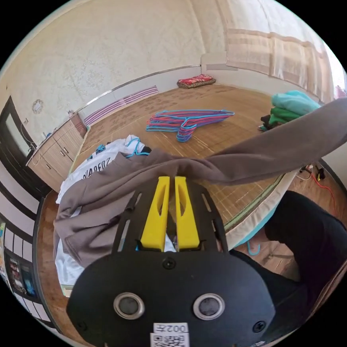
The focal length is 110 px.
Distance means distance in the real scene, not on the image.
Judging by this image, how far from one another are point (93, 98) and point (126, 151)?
6.002 ft

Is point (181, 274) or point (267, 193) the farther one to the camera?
point (267, 193)

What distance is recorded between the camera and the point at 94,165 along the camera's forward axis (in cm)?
59.8

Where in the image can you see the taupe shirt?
(112,188)

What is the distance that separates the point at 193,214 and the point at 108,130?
1393mm

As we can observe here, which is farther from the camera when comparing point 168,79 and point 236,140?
point 168,79

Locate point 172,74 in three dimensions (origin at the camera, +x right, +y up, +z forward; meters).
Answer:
(-0.012, 1.916, 1.695)

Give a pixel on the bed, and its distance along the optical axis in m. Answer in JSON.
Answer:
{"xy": [219, 140], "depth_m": 0.529}

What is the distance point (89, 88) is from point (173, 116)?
6.170ft

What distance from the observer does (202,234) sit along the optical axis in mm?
64

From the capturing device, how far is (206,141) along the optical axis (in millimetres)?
542

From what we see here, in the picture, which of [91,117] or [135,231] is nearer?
[135,231]

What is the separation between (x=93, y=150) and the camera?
882 millimetres

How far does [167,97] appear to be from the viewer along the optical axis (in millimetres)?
1445

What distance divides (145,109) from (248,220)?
57.95 inches

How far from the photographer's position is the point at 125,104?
5.523 ft

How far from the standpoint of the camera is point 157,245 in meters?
0.060

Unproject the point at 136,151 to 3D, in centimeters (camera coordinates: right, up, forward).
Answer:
(-18.3, 11.2, 53.5)

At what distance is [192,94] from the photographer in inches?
52.27
